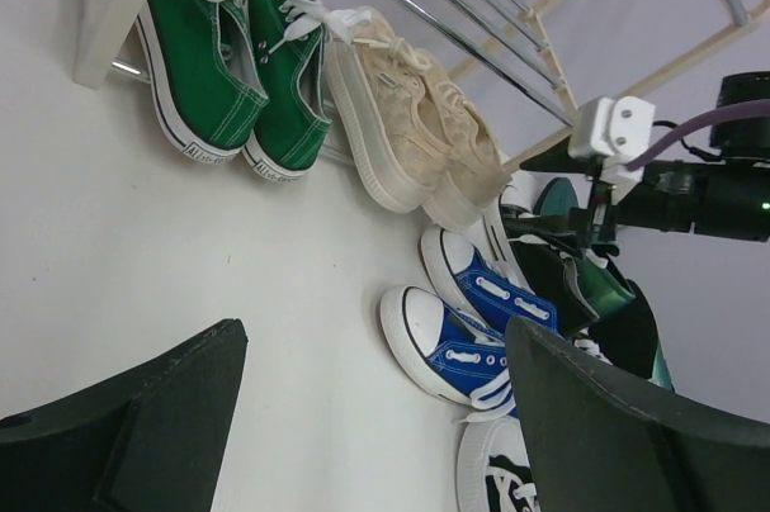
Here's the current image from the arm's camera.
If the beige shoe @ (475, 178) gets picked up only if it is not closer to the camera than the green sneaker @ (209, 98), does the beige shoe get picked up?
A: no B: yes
B
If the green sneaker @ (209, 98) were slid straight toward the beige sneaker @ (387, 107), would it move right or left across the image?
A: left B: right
B
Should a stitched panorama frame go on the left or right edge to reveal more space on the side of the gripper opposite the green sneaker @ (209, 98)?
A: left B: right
B
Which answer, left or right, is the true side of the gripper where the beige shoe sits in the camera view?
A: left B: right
B
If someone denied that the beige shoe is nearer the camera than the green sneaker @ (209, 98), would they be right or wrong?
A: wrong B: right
B
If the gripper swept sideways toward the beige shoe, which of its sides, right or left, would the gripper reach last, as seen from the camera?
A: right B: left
A
